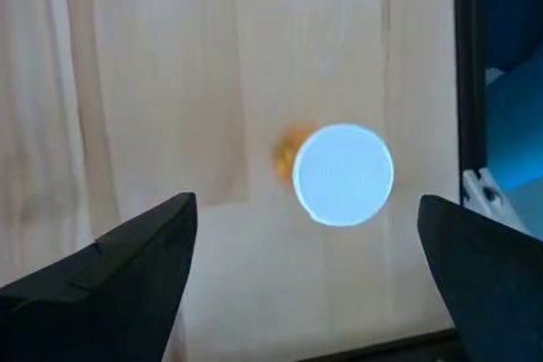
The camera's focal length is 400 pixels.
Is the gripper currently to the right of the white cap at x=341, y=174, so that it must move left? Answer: no
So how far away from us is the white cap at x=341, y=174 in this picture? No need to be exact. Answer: 19 centimeters
